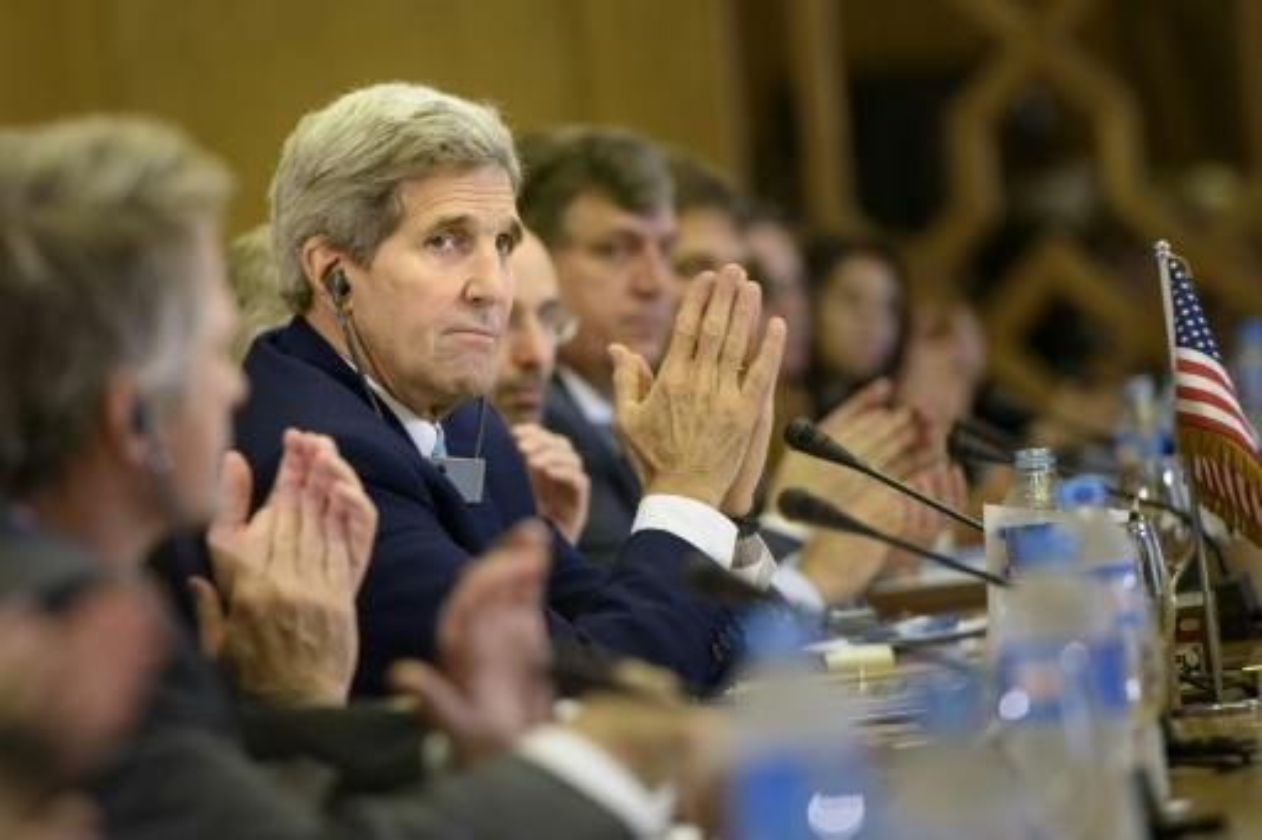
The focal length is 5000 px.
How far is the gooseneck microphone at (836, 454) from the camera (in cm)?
599.2
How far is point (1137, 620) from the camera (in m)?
4.680
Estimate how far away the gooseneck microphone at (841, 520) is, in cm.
473.0
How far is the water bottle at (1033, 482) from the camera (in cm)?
614.8
